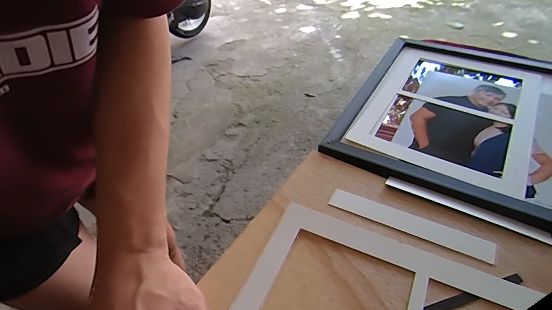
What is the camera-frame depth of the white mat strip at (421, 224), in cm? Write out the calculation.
Edge pixels: (332, 194), (496, 255)
Real span across the line of sight: about 19.0 cm
Apparent span = sqrt((496 - 332)^2 + (255 - 194)^2) = 175 px
Focal length: about 310 px
Distance = focal length * real span / apparent span = 310 * 19.0 / 175 = 33.7 cm
